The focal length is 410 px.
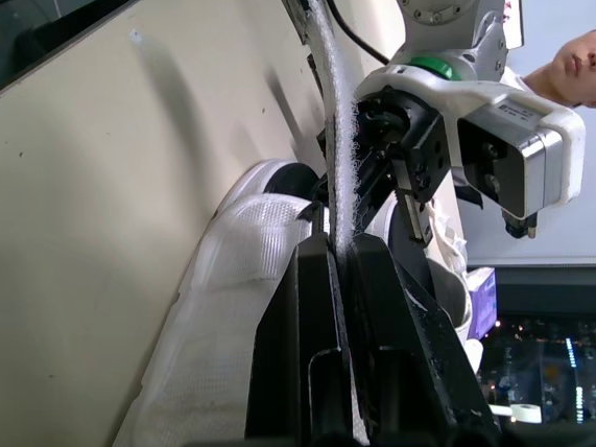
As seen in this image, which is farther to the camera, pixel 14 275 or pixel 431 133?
pixel 431 133

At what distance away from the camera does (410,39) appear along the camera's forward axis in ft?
0.745

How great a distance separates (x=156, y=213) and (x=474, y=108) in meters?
0.141

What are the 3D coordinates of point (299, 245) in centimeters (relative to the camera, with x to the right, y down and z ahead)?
(0.0, 0.5, 8.4)

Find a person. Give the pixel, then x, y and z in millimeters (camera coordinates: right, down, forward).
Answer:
[588,65], at (619, -337, 851)

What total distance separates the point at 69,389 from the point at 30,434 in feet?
0.043

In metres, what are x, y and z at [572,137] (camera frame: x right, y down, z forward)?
(0.101, -0.032, 0.147)

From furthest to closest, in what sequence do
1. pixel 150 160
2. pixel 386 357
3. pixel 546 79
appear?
pixel 546 79
pixel 150 160
pixel 386 357

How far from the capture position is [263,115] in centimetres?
20.2

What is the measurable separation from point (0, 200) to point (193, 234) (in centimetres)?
6.8

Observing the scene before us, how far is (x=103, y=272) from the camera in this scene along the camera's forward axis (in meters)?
0.124

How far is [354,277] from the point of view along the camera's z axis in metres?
0.075

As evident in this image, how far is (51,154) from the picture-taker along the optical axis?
4.41 inches

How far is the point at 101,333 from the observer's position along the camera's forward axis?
12.1 cm

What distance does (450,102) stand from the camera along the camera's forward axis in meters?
0.184

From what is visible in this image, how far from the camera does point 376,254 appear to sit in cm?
7.7

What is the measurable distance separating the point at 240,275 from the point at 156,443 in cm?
5.7

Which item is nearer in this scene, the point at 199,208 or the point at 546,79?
the point at 199,208
